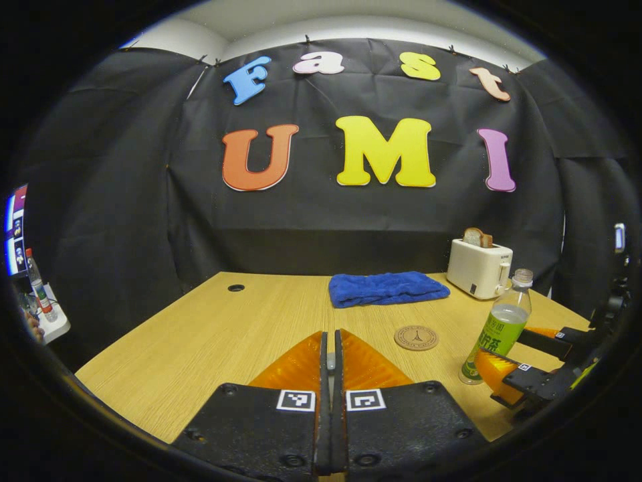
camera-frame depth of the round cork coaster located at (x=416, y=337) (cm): 33
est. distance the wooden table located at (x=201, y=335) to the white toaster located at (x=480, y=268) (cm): 65
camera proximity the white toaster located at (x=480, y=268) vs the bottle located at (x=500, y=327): bottle
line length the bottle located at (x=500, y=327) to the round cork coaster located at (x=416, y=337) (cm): 20
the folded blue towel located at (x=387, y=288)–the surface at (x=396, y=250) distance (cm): 19
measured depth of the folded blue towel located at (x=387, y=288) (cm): 51
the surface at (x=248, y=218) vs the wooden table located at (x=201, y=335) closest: wooden table located at (x=201, y=335)
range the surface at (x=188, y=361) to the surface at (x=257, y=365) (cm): 12
